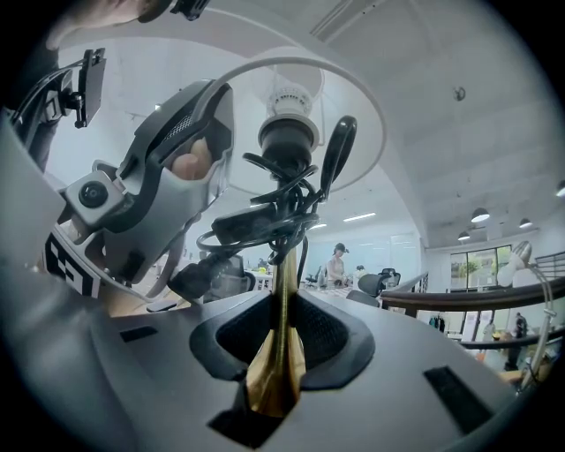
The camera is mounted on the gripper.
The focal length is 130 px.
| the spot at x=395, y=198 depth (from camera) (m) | 3.64 |
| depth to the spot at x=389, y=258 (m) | 3.84 |
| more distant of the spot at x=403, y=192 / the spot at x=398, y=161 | spot at x=403, y=192 |
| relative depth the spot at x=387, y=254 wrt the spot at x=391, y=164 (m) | 2.85 |
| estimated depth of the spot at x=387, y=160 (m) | 1.08 |
